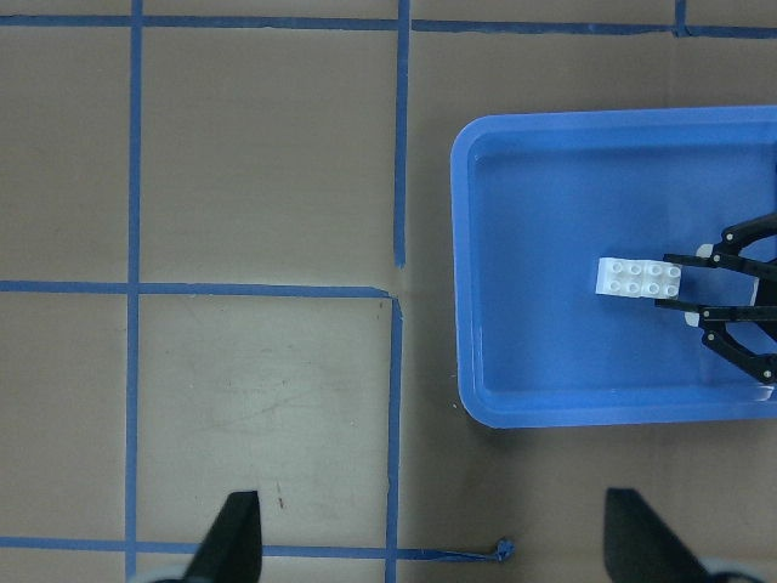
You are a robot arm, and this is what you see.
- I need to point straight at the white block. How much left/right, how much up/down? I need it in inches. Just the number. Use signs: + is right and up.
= 7.6, 1.4
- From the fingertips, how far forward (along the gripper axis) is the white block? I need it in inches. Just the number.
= 13.0
